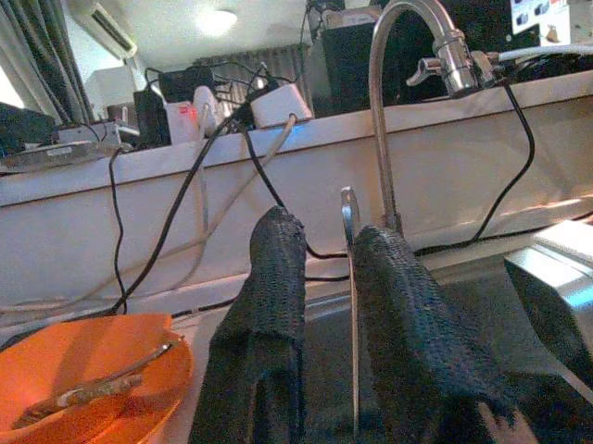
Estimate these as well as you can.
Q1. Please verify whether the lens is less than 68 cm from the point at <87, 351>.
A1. yes

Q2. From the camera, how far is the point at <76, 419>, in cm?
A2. around 27.1 cm

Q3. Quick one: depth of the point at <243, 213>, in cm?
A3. around 52.3 cm

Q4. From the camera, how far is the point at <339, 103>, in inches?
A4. around 23.9 in

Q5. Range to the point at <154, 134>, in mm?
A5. around 537 mm

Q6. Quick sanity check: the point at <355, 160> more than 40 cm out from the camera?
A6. yes

